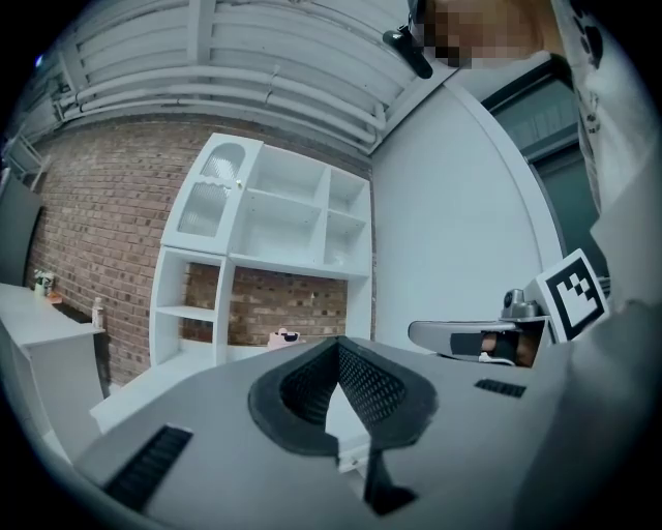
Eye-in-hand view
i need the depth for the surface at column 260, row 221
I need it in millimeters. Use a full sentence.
The camera is separated from the surface at column 260, row 221 by 846 mm.
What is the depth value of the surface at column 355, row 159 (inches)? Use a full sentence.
In camera coordinates, the surface at column 355, row 159 has a depth of 56.6 in.
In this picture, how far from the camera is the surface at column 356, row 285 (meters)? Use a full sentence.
From where the picture was taken, the surface at column 356, row 285 is about 0.920 m away.
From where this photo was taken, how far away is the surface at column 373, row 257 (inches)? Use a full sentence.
From where the picture was taken, the surface at column 373, row 257 is about 50.2 in away.
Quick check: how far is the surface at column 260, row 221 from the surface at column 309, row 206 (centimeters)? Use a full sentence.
distance from the surface at column 260, row 221 to the surface at column 309, row 206 is roughly 32.5 cm
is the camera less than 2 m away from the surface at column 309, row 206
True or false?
true
